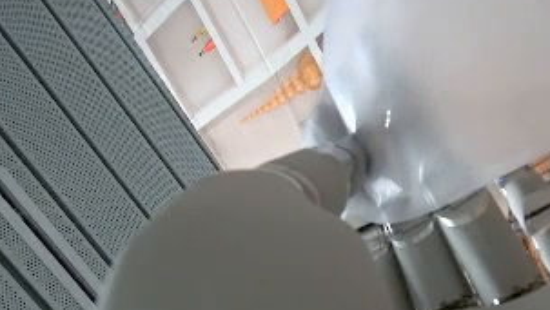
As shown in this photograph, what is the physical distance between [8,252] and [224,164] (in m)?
0.715

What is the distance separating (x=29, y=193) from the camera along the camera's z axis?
1.348 m

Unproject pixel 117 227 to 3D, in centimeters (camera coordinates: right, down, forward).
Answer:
(-47.6, 22.2, 144.0)

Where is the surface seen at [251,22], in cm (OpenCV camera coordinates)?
(-2.9, -20.3, 74.9)

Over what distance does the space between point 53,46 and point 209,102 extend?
1041mm

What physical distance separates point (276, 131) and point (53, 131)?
97.6cm

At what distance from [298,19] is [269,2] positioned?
57 mm

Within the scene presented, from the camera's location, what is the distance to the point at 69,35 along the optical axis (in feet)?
5.678

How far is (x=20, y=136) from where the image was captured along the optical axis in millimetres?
1423

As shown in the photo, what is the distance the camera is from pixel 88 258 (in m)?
1.339

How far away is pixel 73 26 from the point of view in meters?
1.763

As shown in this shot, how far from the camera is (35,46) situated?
1618 millimetres

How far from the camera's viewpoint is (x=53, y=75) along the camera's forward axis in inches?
63.12

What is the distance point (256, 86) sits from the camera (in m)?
0.775

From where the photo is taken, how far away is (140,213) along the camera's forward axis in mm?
1513

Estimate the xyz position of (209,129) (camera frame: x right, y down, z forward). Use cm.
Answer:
(-11.5, -4.1, 85.9)

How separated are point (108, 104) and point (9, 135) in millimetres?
331

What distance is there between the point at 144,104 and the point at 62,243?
620mm
